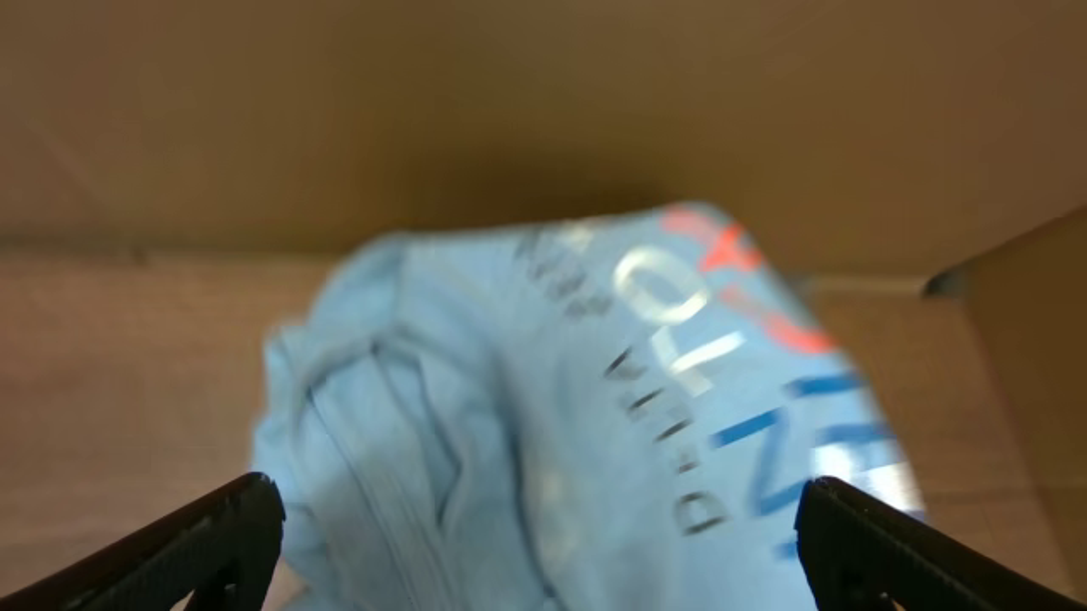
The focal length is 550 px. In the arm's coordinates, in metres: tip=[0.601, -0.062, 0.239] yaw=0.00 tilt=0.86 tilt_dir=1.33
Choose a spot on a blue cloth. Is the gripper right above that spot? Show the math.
Blue cloth: pixel (568, 397)
Where the gripper would land: (455, 517)
Error right in the image ≈ 0.036 m
Error up in the image ≈ 0.040 m
Image right, in the arm's axes = (cos(yaw), sin(yaw)) = (cos(0.00), sin(0.00)) = (1.000, 0.000)
Image up, in the arm's axes = (-sin(yaw), cos(yaw)) = (0.000, 1.000)
Move = error right × image right + error up × image up = 0.036 × (1.000, 0.000) + 0.040 × (0.000, 1.000) = (0.036, 0.040) m
New position = tip + move = (0.601, -0.062) + (0.036, 0.040) = (0.637, -0.022) m
Length of the move = √(0.036² + 0.040²) = 0.054 m
Lined up (within 0.02 m)? 0.054 ≥ 0.02, so no
